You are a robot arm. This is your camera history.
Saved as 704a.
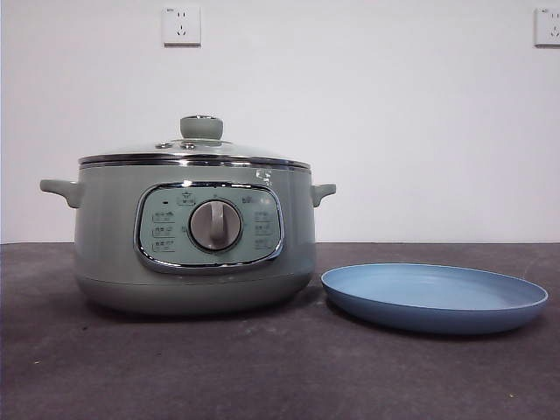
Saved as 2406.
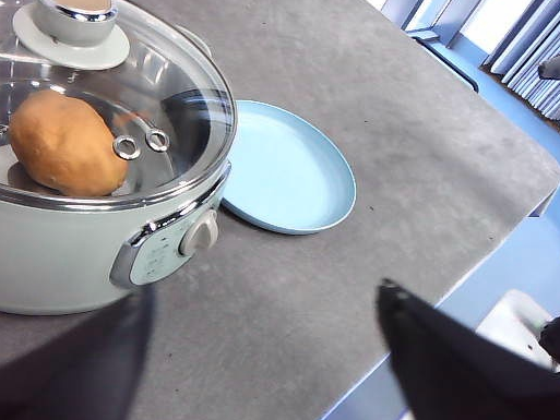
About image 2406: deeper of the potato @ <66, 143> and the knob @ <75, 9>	the potato
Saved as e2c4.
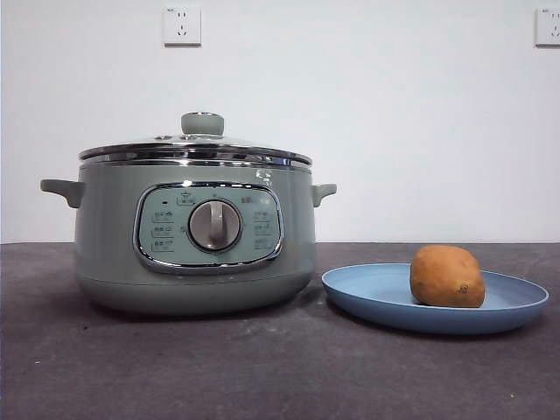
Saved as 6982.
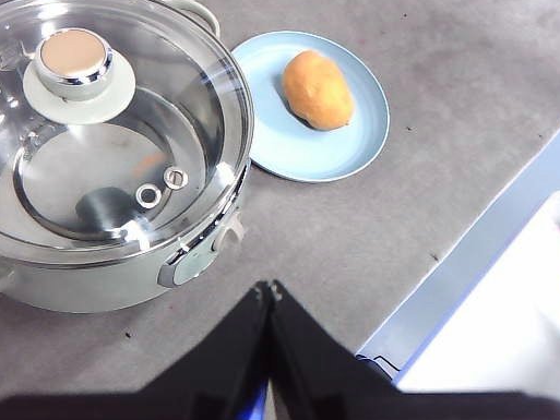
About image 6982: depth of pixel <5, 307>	41.9 cm
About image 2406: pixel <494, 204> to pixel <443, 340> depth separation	62.8 cm
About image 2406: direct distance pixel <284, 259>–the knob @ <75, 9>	29.1 cm
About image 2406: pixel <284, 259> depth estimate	48.9 cm
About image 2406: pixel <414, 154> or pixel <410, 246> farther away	pixel <414, 154>
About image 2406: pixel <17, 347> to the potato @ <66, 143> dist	14.4 cm
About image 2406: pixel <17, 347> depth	33.9 cm
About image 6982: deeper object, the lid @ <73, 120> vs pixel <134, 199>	pixel <134, 199>
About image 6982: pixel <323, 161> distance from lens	54.4 cm
